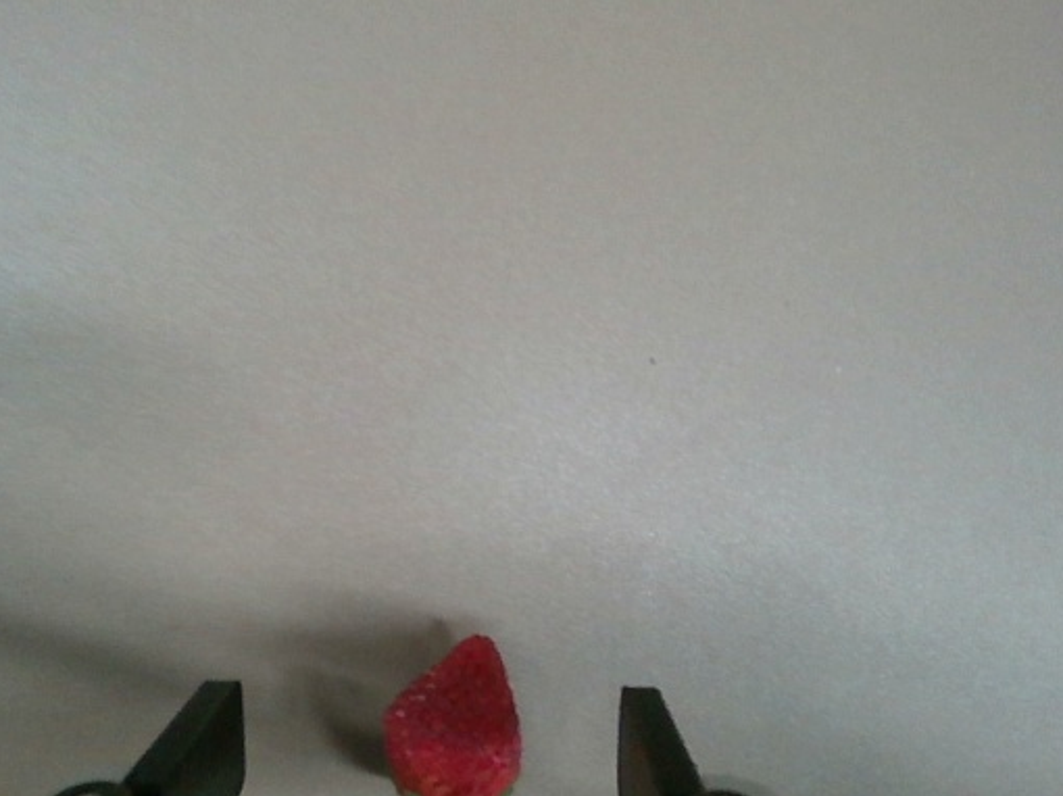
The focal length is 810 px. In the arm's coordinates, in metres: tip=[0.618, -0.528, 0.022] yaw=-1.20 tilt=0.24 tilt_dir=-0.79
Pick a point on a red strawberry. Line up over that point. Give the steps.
Red strawberry: at (455, 734)
Going straight down, the gripper lands at: (431, 745)
Offset right in the image ≈ 0.004 m
Offset up in the image ≈ 0.003 m
Image right, in the arm's axes = (cos(yaw), sin(yaw)) = (cos(-1.20), sin(-1.20)) = (0.362, -0.932)
Image up, in the arm's axes = (-sin(yaw), cos(yaw)) = (0.932, 0.362)
Move = offset right × image right + offset up × image up = 0.004 × (0.362, -0.932) + 0.003 × (0.932, 0.362) = (0.004, -0.003) m
New position = tip + move = (0.618, -0.528) + (0.004, -0.003) = (0.622, -0.531) m
Length of the move = √(0.004² + (-0.003)²) = 0.005 m
Lined up before the move (within 0.02 m)? 0.005 < 0.02, so yes
